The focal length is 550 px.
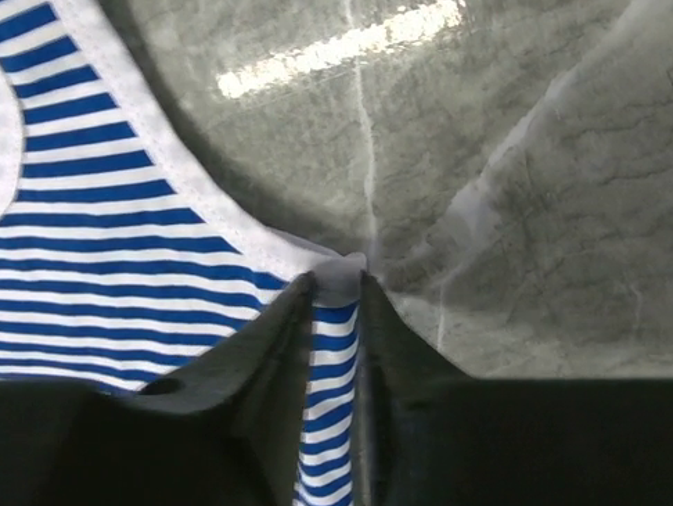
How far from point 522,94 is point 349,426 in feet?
0.378

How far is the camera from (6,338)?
0.246m

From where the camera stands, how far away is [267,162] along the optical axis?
15.3 cm

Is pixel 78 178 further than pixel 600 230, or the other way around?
pixel 78 178

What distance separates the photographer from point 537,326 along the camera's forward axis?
141mm

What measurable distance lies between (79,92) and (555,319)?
15.1 cm

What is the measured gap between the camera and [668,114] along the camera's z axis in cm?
10.8

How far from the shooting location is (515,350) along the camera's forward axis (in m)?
0.146

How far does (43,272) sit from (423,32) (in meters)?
0.174

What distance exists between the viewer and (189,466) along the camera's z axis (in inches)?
2.06

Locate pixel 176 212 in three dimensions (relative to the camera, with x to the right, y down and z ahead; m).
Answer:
(-0.050, -0.013, 0.172)

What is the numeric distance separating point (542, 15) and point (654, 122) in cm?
3.2

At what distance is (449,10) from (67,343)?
200 millimetres

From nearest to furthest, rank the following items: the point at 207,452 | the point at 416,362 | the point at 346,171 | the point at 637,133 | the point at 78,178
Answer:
the point at 207,452, the point at 416,362, the point at 637,133, the point at 346,171, the point at 78,178

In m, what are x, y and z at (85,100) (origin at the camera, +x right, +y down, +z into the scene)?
(-0.077, -0.047, 0.165)

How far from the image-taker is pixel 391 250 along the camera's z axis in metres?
0.149

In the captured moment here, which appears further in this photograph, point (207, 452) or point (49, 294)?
point (49, 294)

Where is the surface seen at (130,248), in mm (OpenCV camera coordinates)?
(-71, -2, 190)

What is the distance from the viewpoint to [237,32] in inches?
5.48

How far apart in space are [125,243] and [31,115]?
0.051m

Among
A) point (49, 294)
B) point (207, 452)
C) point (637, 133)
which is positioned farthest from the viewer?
point (49, 294)

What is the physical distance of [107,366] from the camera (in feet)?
0.743

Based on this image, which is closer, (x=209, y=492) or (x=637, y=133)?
(x=209, y=492)
